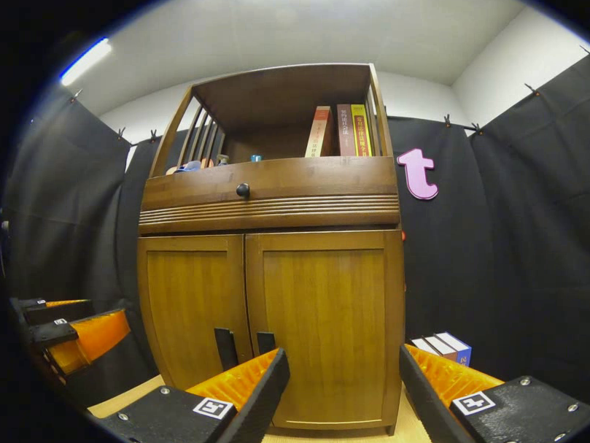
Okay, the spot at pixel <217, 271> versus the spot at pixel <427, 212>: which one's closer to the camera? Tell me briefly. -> The spot at pixel <217, 271> sits closer.
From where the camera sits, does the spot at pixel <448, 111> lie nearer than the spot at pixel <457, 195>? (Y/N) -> N
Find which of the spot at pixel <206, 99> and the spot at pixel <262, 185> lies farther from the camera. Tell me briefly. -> I think the spot at pixel <206, 99>.
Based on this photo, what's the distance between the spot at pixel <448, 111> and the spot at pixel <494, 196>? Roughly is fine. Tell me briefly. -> approx 127 centimeters
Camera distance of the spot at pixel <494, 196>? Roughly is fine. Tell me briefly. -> About 81 centimeters from the camera.
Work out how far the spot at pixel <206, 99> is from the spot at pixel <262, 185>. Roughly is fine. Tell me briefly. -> About 57 centimeters.
